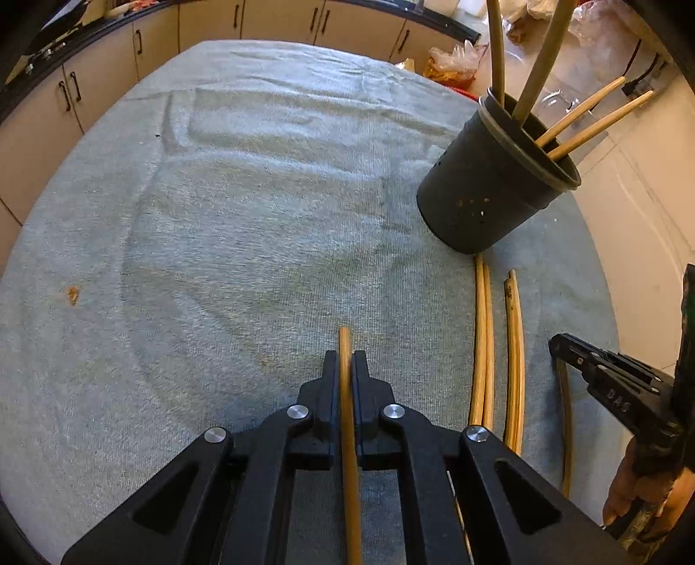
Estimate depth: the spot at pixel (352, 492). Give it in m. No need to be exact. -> 0.10 m.
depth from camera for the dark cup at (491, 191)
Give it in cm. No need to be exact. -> 13 cm.
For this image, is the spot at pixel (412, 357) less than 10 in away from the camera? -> Yes.
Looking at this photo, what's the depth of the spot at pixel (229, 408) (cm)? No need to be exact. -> 11 cm.
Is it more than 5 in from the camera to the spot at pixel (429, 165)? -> Yes.
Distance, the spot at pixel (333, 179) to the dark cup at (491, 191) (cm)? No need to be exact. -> 11 cm.
